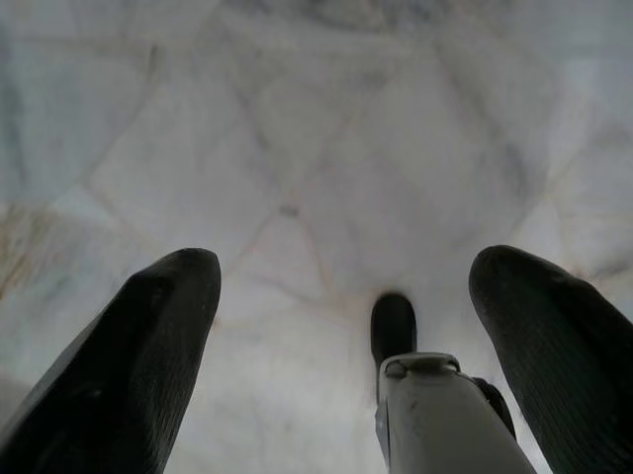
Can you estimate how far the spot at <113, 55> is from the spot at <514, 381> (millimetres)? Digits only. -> 922
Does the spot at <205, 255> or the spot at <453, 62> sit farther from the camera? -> spot at <453, 62>
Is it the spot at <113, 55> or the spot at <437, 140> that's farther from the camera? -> spot at <113, 55>
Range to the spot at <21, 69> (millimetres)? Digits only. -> 840
